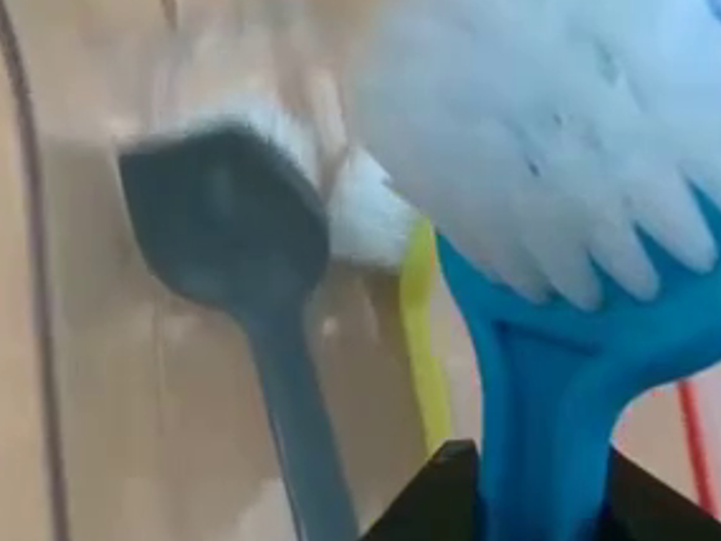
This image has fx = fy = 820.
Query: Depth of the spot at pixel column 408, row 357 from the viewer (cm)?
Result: 21.3
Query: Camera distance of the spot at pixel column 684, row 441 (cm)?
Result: 22.2
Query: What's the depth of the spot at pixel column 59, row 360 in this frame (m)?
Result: 0.199
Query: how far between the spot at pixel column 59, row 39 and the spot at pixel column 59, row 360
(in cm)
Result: 7.5
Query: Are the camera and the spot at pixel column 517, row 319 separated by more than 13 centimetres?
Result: no
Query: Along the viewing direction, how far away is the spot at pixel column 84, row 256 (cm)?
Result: 20.1
